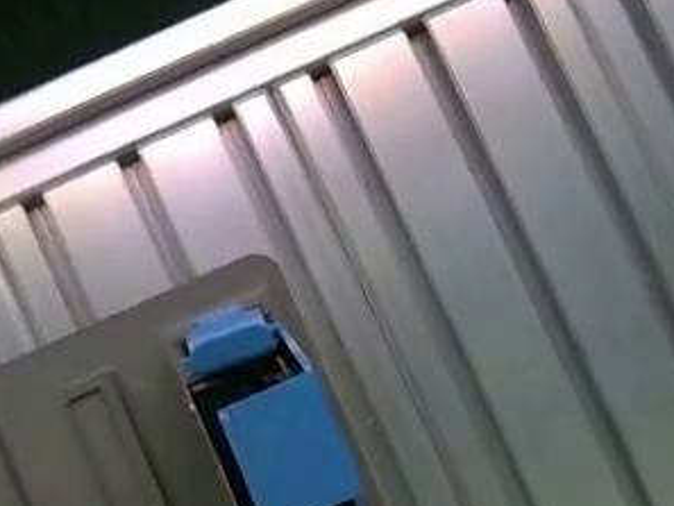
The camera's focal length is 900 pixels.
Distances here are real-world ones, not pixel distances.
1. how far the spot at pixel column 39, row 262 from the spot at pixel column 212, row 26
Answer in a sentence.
Between the spot at pixel column 39, row 262 and the spot at pixel column 212, row 26, the distance is 11.0 cm.
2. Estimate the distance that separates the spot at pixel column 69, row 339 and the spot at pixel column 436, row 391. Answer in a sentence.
The distance from the spot at pixel column 69, row 339 to the spot at pixel column 436, row 391 is 13.7 cm.
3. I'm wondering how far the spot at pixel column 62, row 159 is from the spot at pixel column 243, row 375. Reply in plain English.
Straight-line distance, the spot at pixel column 243, row 375 to the spot at pixel column 62, row 159: 18.1 cm.
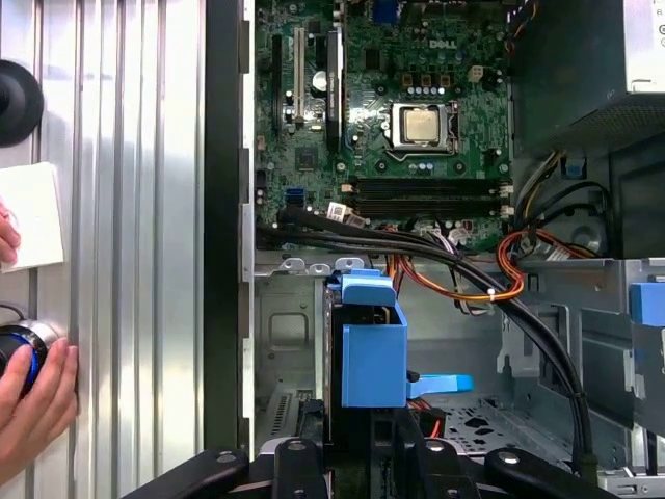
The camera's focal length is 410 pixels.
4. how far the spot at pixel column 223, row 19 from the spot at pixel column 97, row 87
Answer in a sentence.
Between the spot at pixel column 223, row 19 and the spot at pixel column 97, row 87, the distance is 24.3 cm.
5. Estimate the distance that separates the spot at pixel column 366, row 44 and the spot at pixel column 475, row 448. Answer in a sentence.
The distance from the spot at pixel column 366, row 44 to the spot at pixel column 475, row 448 is 36.8 cm.
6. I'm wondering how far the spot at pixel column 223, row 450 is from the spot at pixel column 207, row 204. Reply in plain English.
Straight-line distance, the spot at pixel column 207, row 204 to the spot at pixel column 223, row 450: 15.0 cm.
